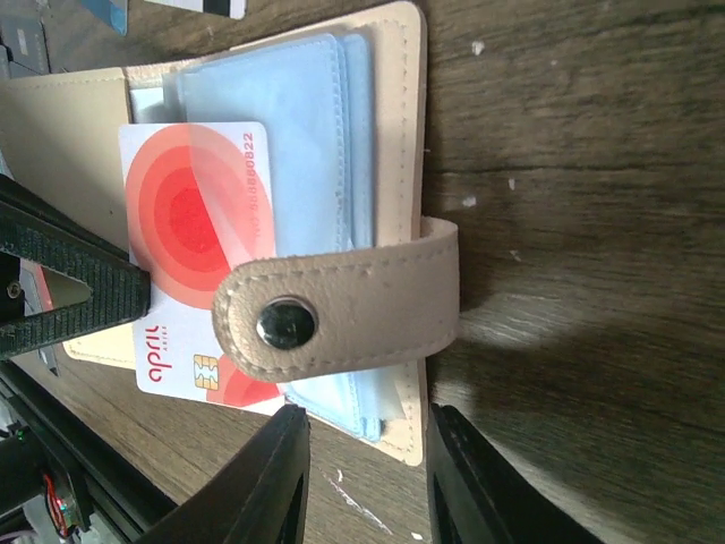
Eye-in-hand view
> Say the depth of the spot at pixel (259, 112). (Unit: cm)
Roughly 10 centimetres
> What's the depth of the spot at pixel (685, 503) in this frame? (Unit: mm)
Roughly 76 millimetres
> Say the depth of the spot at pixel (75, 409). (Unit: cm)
Roughly 33 centimetres
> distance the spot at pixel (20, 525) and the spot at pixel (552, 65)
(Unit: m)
Roughly 0.90 metres
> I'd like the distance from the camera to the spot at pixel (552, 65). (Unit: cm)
Roughly 7 centimetres
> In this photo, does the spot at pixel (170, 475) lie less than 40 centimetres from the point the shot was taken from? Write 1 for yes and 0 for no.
1
